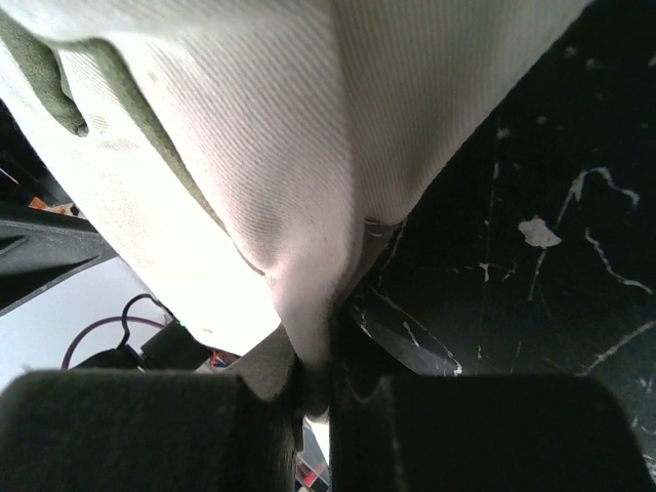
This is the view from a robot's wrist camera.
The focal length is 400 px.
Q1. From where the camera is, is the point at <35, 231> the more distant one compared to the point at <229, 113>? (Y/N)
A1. Y.

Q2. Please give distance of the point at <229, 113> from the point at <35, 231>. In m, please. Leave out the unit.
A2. 0.131

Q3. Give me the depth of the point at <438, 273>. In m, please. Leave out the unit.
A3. 0.096

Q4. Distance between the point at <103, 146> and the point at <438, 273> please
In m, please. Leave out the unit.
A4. 0.099

